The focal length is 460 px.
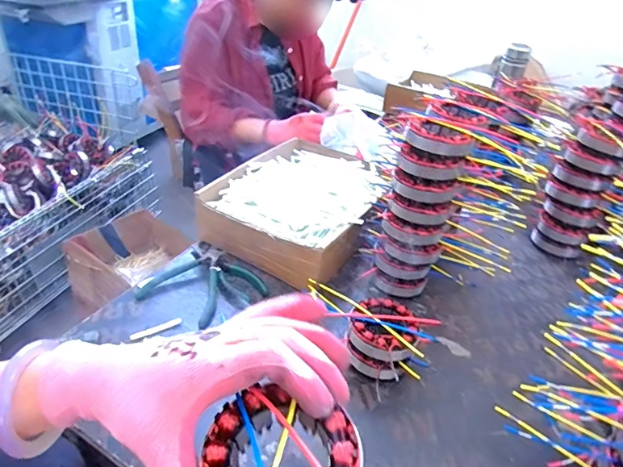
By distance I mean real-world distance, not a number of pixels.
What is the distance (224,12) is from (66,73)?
0.75m

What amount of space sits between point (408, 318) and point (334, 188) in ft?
0.98

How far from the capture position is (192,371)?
25.5 cm

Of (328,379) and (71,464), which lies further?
(71,464)

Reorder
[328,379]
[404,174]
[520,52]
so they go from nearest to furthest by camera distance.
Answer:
[328,379], [404,174], [520,52]

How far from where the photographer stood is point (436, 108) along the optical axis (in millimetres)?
657

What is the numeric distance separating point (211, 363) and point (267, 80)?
1.00m

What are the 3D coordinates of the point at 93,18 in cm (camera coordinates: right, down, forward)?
(-88.3, -87.1, 176.2)

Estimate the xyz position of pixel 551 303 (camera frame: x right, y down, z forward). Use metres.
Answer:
(0.372, 0.108, 0.731)

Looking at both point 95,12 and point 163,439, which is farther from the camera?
point 95,12

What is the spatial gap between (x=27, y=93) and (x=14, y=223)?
0.67 meters

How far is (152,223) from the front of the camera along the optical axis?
1335 millimetres

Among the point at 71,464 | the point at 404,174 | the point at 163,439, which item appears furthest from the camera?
the point at 404,174

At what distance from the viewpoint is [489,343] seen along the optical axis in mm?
656

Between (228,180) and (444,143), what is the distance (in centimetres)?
36.2

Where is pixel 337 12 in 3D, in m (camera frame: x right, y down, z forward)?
(0.117, -0.989, 1.997)

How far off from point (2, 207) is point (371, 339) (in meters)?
1.10

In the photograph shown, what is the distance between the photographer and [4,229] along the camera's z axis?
42.82 inches

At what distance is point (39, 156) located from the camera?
1.33 metres

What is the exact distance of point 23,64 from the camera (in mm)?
1488

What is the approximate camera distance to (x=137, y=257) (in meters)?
1.28

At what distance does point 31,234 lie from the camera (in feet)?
3.76

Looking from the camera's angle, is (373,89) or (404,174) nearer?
(404,174)
